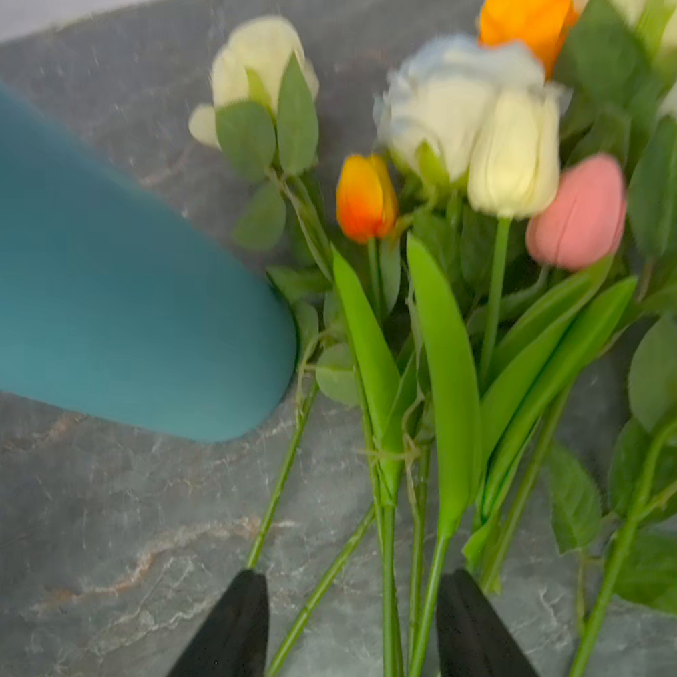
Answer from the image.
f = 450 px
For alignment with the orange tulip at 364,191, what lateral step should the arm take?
Measured left/right from the fingertips, the orange tulip at 364,191 sits 0.8cm right.
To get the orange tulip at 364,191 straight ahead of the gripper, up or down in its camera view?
To face the orange tulip at 364,191 head-on, the arm should shift in its camera frame up.
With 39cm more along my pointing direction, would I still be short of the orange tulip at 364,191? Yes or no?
No.
